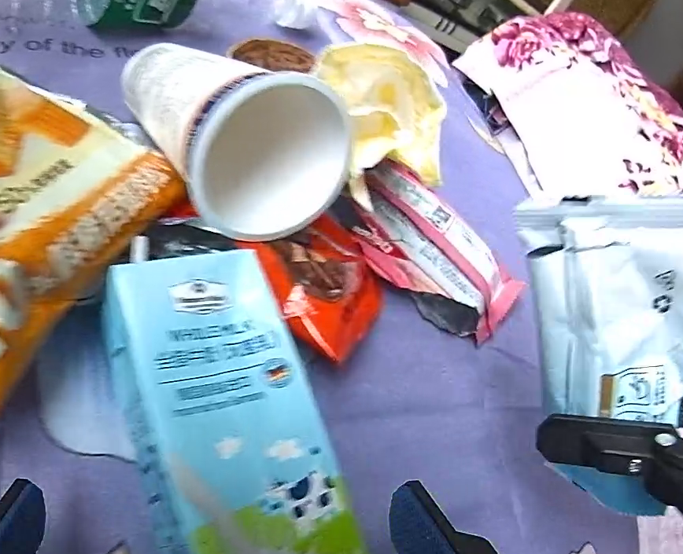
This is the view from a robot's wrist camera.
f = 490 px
Please tell me the depth of the milk carton @ (228, 431) as seen from the camera. The milk carton @ (228, 431) has a depth from the camera of 4.7 in.
quick q: pixel (550, 186) under 65 in from the cam? True or false? True.
7.1 in — is pixel (268, 415) closer than that to the camera? True or false? True.
Between pixel (532, 478) and pixel (1, 159), which is at greater depth? Between pixel (532, 478) and pixel (1, 159), the object deeper in the scene is pixel (532, 478).
what is distance of pixel (503, 337) to the camera In camera coordinates, pixel (503, 337) has a depth of 10.5 in.
